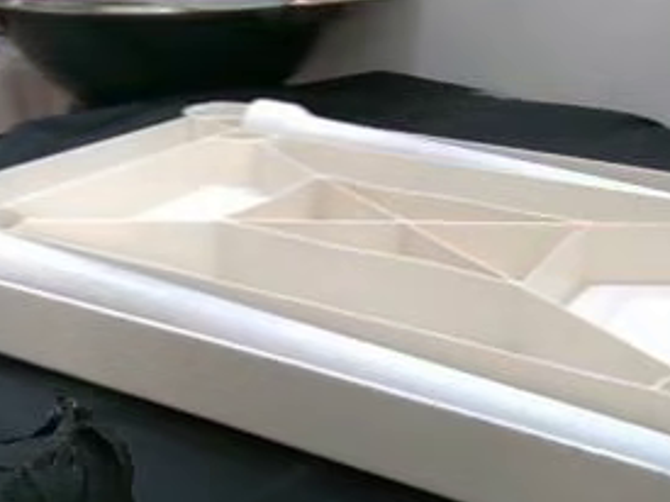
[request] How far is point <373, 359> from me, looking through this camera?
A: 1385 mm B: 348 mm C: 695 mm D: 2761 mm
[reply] B
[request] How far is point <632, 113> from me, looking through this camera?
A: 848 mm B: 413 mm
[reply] A
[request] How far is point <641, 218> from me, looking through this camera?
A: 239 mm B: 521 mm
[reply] B
